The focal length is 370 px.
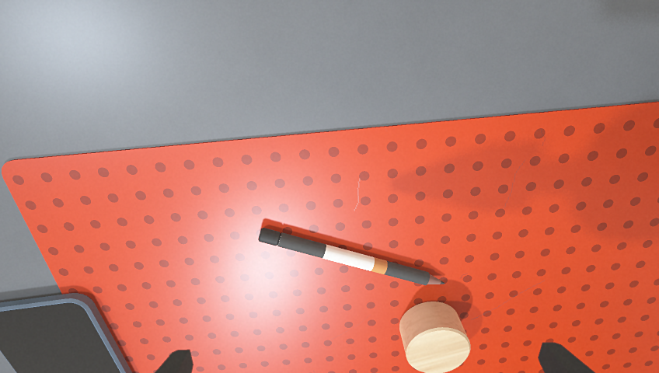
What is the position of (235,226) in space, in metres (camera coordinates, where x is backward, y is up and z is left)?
(-0.221, -0.024, 0.056)

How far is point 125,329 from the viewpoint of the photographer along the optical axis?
0.254 metres

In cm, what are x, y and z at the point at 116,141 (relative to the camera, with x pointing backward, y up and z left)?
(-19.8, 2.4, 11.3)

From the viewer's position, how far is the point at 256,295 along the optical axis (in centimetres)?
24.4

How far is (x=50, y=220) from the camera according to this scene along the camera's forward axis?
21.6 centimetres

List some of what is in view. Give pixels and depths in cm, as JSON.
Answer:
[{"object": "cylinder", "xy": [434, 337], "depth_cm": 22.9}, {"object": "pen", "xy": [346, 257], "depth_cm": 22.2}]

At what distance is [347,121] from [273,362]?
0.185 m

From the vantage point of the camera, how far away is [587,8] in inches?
6.90

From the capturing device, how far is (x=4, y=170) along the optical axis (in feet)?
0.664

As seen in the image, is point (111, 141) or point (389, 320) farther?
point (389, 320)

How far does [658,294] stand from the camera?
0.823 ft

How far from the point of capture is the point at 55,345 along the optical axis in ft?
0.813

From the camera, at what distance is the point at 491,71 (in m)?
0.187

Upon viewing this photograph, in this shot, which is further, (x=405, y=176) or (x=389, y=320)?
(x=389, y=320)

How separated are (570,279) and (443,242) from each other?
92mm

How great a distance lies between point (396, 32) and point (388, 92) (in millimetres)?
29

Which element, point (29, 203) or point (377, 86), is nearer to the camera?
point (377, 86)

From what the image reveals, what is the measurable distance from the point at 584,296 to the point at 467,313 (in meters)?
0.078
